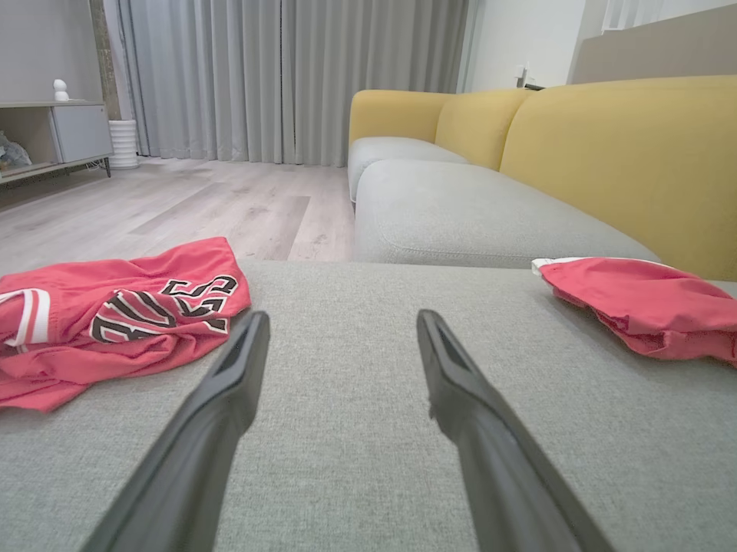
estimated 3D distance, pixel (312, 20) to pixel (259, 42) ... 0.496 m
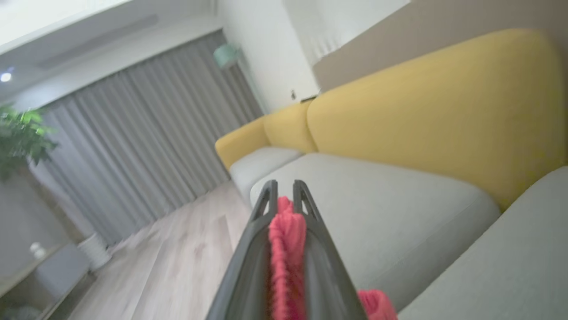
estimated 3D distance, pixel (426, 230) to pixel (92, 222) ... 3.907 m
